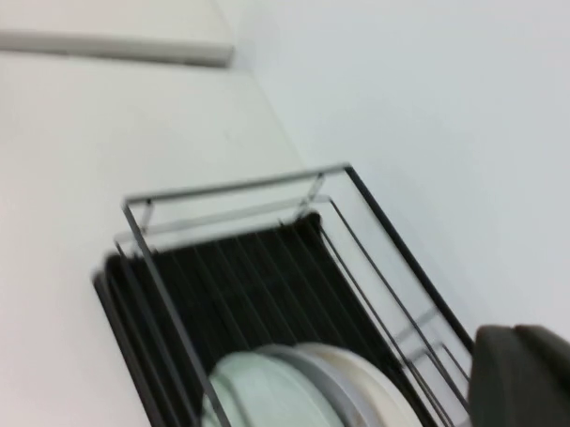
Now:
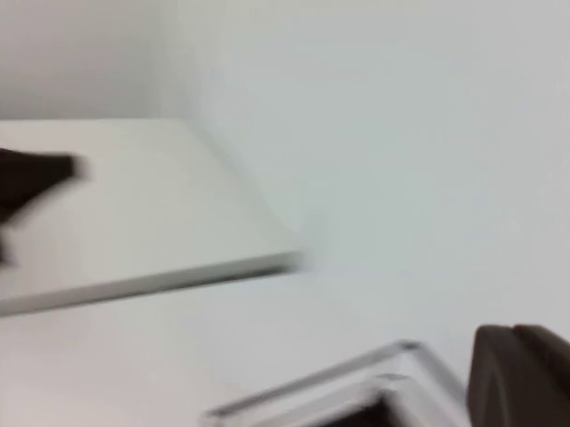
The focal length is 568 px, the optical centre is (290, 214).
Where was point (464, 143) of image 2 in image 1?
out of view
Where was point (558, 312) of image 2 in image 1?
[522, 160]
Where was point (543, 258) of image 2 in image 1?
[527, 98]
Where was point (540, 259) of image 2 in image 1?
[523, 99]
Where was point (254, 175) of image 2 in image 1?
out of view
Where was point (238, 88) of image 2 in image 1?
out of view
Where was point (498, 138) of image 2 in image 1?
out of view
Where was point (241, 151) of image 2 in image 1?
out of view
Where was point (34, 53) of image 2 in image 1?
out of view
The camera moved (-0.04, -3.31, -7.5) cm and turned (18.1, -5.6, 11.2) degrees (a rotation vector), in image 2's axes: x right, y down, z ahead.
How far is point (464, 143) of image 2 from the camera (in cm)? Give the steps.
In image 1: out of view, so can't triangulate
Depth: about 65.9 cm
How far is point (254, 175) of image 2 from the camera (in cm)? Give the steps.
In image 1: out of view, so can't triangulate
Depth: about 105.9 cm
